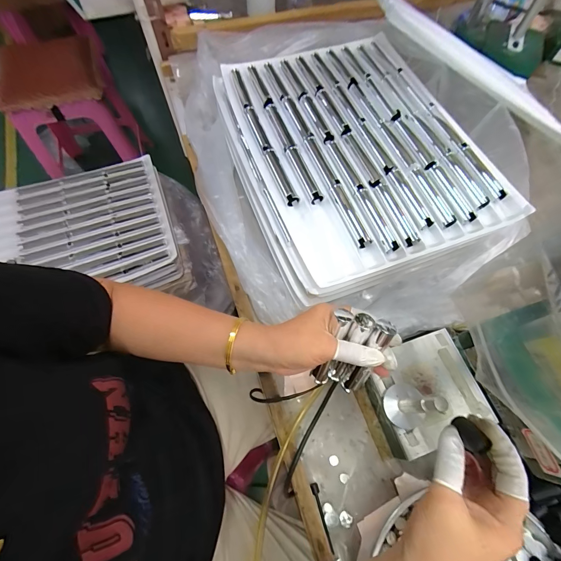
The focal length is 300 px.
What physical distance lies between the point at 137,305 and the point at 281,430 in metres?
0.226

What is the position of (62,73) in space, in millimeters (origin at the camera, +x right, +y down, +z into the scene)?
(-669, -636, 936)

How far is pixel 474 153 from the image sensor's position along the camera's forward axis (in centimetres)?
43.3

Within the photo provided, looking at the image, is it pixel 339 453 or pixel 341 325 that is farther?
pixel 339 453

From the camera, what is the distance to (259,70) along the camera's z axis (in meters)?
0.510

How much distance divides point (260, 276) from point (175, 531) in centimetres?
29.7

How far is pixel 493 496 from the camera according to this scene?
0.717ft

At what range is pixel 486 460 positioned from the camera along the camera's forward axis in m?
0.263

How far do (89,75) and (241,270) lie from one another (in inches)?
38.06

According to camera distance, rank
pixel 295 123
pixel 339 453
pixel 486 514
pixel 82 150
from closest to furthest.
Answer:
pixel 486 514 → pixel 339 453 → pixel 295 123 → pixel 82 150

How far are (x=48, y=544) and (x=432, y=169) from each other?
538 mm

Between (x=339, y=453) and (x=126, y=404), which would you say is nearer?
(x=126, y=404)

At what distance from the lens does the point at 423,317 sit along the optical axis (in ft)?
1.309

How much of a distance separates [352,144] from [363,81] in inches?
5.52

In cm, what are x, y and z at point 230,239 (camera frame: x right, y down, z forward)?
(-7.2, -5.9, 43.3)

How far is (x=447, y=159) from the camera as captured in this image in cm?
42.9

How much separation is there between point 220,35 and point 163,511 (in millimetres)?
790

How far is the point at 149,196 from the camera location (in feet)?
2.255

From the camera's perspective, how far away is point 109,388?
0.261 metres

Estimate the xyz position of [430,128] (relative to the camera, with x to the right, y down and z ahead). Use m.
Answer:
(0.235, -0.237, 0.462)

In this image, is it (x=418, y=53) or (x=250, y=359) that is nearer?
(x=250, y=359)

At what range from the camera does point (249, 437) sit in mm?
479

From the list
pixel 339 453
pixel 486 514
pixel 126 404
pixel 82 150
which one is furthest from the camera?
pixel 82 150
